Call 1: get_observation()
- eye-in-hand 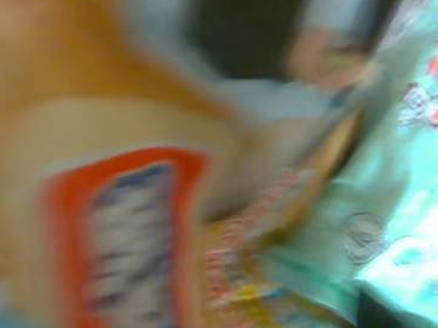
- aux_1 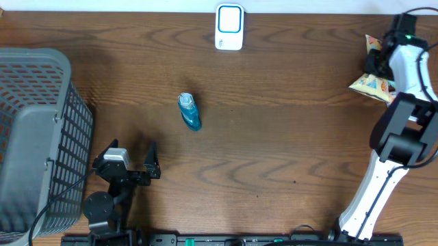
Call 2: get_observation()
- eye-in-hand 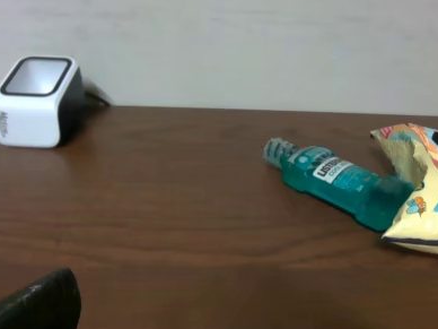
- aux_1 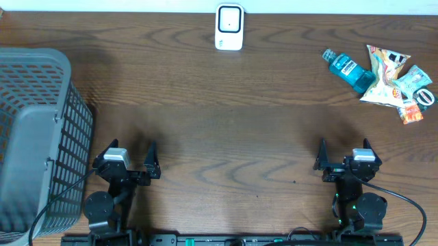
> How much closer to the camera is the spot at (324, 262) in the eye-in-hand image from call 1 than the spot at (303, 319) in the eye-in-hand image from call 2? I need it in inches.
6.8 inches
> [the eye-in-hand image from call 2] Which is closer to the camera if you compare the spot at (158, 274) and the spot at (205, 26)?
the spot at (158, 274)
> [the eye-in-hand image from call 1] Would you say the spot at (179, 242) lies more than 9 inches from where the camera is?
no
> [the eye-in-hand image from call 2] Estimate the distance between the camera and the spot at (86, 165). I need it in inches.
18.4 inches
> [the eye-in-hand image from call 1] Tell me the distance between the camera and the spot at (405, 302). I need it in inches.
4.1 inches
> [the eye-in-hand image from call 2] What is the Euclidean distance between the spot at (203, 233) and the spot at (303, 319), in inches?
5.0 inches
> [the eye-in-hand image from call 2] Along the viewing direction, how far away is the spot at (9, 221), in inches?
14.9 inches
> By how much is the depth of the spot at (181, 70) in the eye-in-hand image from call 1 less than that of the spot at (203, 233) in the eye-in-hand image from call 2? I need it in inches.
9.3 inches
